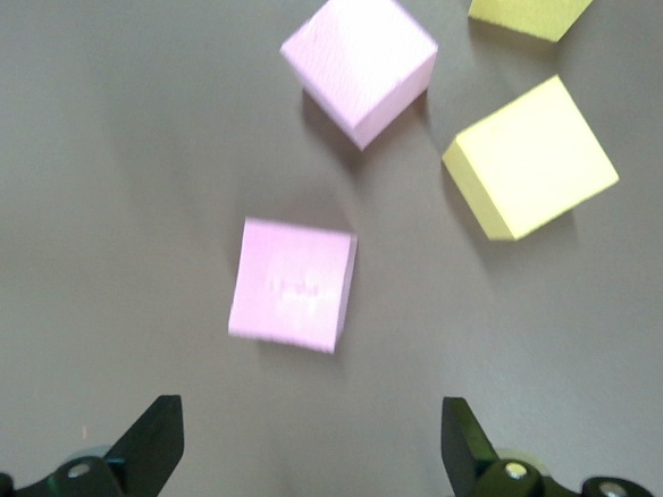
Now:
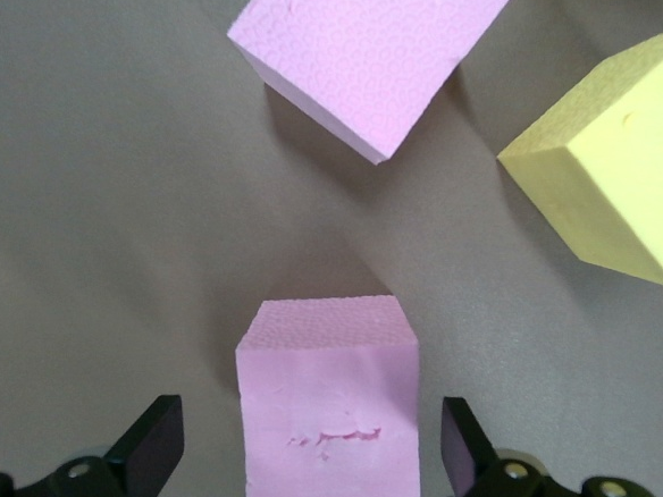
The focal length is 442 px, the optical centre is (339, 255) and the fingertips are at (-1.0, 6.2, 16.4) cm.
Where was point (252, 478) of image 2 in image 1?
[237, 302]
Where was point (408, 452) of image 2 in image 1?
[332, 308]
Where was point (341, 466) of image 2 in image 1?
[290, 308]
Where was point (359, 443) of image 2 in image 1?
[304, 296]
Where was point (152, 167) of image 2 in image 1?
[223, 124]
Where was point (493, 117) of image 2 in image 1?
[443, 132]
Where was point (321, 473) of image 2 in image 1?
[278, 309]
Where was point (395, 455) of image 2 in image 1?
[324, 308]
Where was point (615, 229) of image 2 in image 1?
[485, 198]
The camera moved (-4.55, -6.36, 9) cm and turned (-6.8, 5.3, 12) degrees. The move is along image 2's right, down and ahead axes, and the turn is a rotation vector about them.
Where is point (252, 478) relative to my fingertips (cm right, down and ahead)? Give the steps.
In image 1: (237, 302)
Lens distortion: small
Without the rotation = (237, 302) rotated by (6.8, -5.3, -12) degrees = (201, 275)
Disparity in y = 275 - 478 = -203 px
Pixels from centre = 275 - 255 = 20 px
Depth = (focal length * move down - pixels from centre * move ahead) / disparity = (442 * (-6.36) - 20 * 9) / (-203) = (-2811.12 - 180) / (-203) = -2991.12 / (-203) = 14.7 cm
Right of the camera = (x - centre x) * depth / focal length = (252 - 339) * 14.7 / 442 = -2.9 cm
Down from the camera = (y - centre y) * depth / focal length = (478 - 255) * 14.7 / 442 = 7.4 cm
Offset = (right, down, depth) - fingertips = (-2.9, 7.4, 14.7) - (-1.0, 6.2, 16.4) = (-1.9, 1.2, -1.7) cm
If I closed now, would that point be between the fingertips? maybe
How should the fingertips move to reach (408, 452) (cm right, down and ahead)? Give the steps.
In image 1: (332, 308)
Lens distortion: small
Without the rotation = (332, 308) rotated by (6.8, -5.3, -12) degrees = (297, 260)
Disparity in y = 260 - 452 = -192 px
Pixels from centre = 260 - 255 = 5 px
Depth = (focal length * move down - pixels from centre * move ahead) / disparity = (442 * (-6.36) - 5 * 9) / (-192) = (-2811.12 - 45) / (-192) = -2856.12 / (-192) = 14.9 cm
Right of the camera = (x - centre x) * depth / focal length = (408 - 339) * 14.9 / 442 = 2.3 cm
Down from the camera = (y - centre y) * depth / focal length = (452 - 255) * 14.9 / 442 = 6.6 cm
Offset = (right, down, depth) - fingertips = (2.3, 6.6, 14.9) - (-1.0, 6.2, 16.4) = (3.3, 0.4, -1.5) cm
If I closed now, would that point be between the fingertips? maybe
